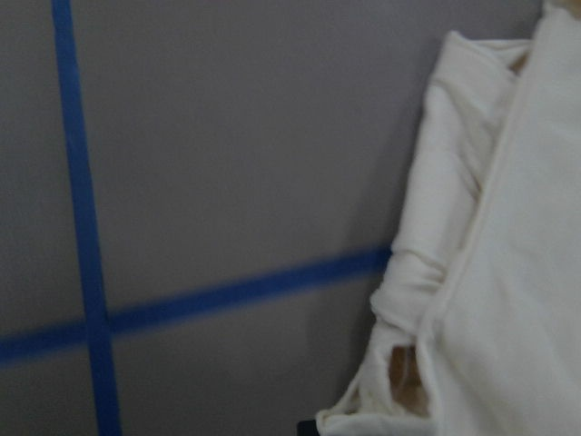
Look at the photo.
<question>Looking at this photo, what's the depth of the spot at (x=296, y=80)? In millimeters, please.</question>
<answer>210 millimeters</answer>
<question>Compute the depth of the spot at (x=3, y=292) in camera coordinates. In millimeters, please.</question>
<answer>188 millimeters</answer>
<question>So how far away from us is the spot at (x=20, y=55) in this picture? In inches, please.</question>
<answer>8.2 inches</answer>
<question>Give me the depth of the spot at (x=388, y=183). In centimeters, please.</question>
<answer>19.9 centimeters</answer>
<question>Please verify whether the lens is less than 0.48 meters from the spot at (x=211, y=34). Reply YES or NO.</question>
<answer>YES</answer>
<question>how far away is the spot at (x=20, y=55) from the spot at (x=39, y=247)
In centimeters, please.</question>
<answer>9.7 centimeters</answer>
